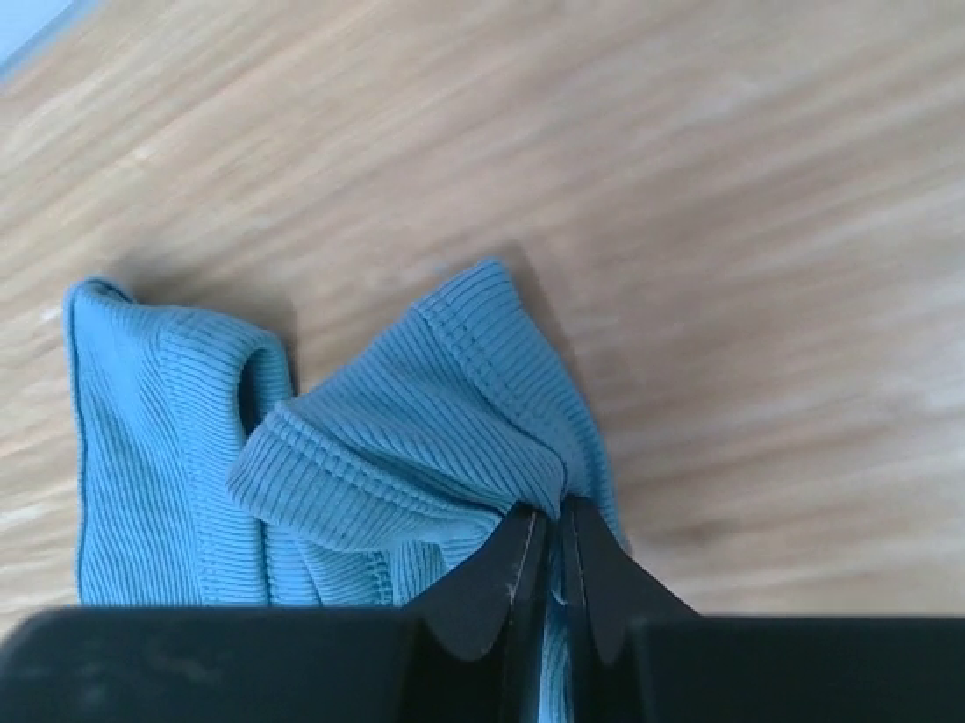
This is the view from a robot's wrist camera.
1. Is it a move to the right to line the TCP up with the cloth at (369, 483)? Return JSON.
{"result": false}
